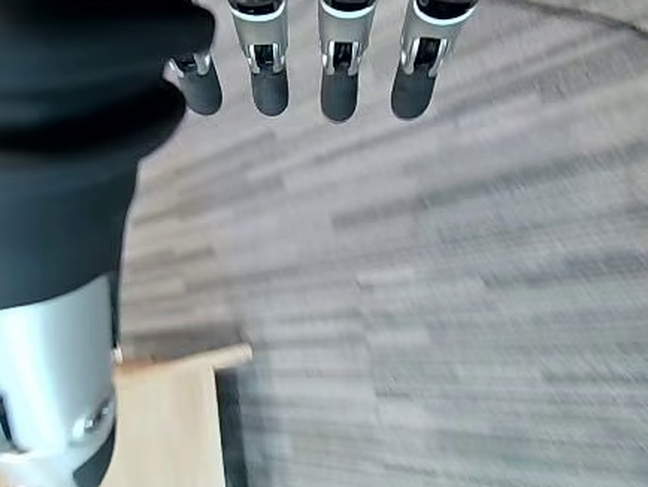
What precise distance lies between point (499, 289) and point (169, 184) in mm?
778

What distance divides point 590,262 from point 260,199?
0.547 metres

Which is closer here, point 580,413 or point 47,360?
point 47,360

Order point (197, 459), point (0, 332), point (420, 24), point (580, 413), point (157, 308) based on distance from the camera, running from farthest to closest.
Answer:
1. point (157, 308)
2. point (197, 459)
3. point (580, 413)
4. point (420, 24)
5. point (0, 332)

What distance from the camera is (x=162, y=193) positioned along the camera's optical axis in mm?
1108

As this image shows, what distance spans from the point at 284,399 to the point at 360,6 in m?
0.800

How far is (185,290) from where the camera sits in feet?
3.418

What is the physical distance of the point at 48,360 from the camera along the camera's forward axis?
6.2 centimetres

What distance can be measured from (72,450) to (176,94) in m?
0.056

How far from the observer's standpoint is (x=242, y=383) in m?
0.917

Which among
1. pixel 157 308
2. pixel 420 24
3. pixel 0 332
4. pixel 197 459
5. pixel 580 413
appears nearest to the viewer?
pixel 0 332

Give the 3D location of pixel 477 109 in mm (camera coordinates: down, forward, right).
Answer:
(-183, 642, 207)

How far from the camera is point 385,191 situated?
28.33 inches

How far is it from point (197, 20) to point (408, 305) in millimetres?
668

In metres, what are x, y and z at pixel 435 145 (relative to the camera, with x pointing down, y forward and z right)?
(-0.141, 0.675, 0.158)

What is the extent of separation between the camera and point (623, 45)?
548 millimetres

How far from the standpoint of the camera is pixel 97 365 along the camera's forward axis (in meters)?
0.070

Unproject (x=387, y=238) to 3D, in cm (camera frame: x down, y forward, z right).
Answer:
(-0.9, 71.9, 9.5)

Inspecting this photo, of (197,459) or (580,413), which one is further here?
(197,459)

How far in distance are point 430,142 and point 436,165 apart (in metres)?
0.034

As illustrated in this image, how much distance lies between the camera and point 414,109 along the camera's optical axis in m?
0.179

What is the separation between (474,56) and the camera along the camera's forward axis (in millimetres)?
642

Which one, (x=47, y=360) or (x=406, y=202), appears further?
(x=406, y=202)
